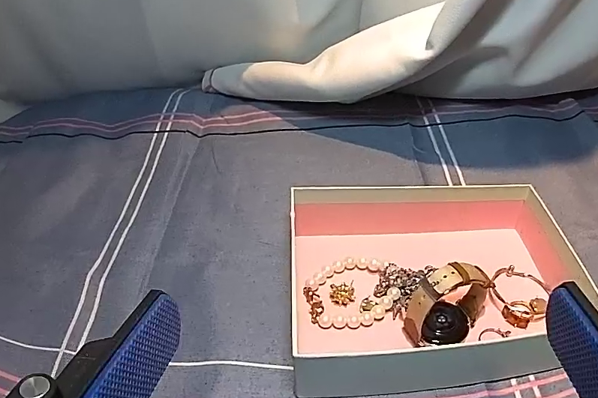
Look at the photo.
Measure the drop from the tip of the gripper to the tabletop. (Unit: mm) 162
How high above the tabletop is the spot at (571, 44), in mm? 110
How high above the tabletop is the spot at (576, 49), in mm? 105
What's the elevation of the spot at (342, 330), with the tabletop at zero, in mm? 0
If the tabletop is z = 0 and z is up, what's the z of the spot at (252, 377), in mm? 0
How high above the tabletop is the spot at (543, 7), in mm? 157
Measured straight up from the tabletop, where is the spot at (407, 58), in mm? 108
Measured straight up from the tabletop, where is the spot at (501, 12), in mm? 144
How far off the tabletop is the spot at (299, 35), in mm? 77
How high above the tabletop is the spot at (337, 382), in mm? 22
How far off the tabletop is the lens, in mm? 265
